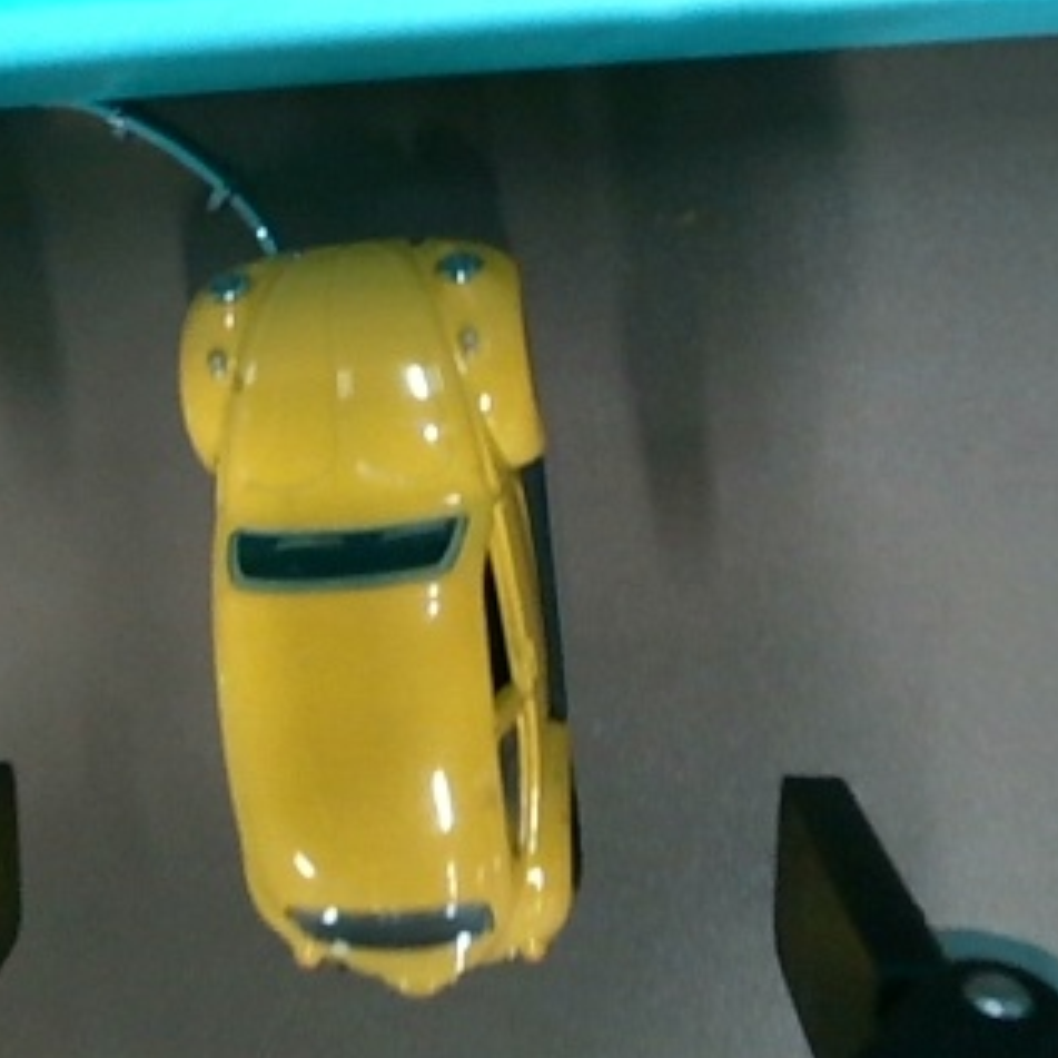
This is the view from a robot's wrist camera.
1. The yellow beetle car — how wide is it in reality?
roughly 1.8 in
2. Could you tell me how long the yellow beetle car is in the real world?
roughly 3.9 in
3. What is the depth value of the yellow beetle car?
roughly 6.5 in
